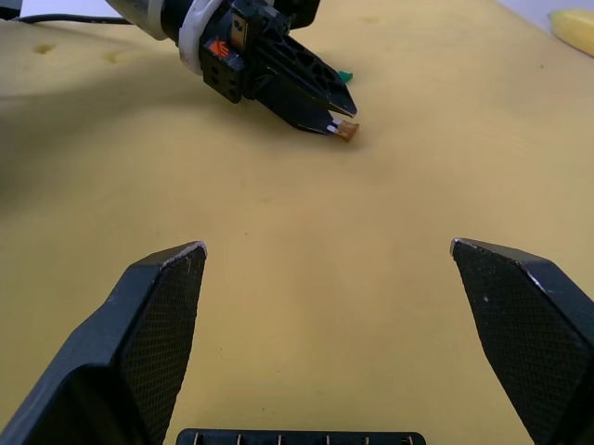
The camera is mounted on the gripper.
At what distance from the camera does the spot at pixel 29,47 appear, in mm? Approx. 341 mm
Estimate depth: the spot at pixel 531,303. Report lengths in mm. Approx. 69 mm
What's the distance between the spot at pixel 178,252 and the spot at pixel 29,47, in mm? Approx. 379 mm
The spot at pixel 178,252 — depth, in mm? Approx. 87 mm
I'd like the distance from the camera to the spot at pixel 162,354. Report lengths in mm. Approx. 71 mm
